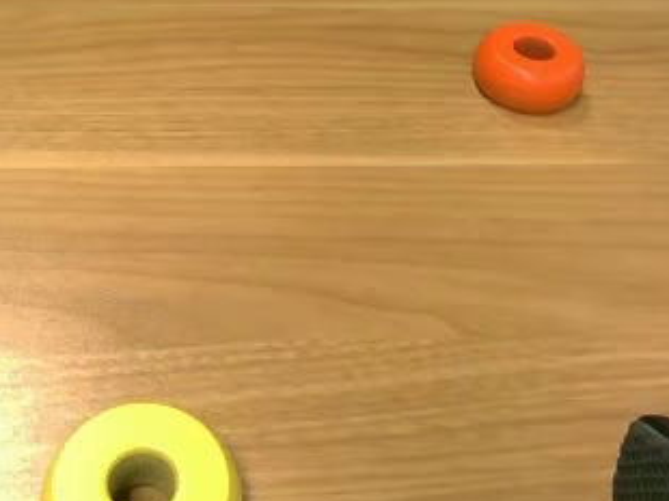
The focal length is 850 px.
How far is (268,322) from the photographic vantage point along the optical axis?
262 millimetres

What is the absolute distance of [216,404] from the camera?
0.786 ft

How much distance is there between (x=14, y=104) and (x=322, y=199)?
4.98 inches

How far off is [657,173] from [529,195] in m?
0.054

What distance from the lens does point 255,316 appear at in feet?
0.861

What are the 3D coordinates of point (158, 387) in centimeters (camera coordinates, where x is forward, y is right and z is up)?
(24.0, -5.0, -3.9)

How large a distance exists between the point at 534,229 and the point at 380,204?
53 mm

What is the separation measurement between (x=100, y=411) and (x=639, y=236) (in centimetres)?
19.3

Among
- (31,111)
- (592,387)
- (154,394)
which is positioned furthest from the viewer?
(31,111)

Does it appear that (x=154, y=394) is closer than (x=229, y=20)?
Yes

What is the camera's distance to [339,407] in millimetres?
245

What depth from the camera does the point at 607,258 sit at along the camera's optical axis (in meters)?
0.301

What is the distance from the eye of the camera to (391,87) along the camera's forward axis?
1.152 ft

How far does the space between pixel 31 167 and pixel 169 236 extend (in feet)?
0.198

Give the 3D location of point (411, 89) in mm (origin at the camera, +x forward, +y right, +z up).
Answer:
(352, 31, 66)

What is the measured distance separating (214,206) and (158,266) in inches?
1.32

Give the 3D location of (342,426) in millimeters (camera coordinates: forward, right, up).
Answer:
(241, 1, -48)

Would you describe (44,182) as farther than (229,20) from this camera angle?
No

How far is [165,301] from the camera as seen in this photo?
0.261 meters

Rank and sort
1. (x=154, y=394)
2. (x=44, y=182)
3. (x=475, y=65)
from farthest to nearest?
(x=475, y=65) → (x=44, y=182) → (x=154, y=394)

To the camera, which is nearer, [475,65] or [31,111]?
[31,111]

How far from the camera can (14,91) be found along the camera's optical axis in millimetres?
318

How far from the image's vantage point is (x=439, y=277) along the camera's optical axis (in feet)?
0.931
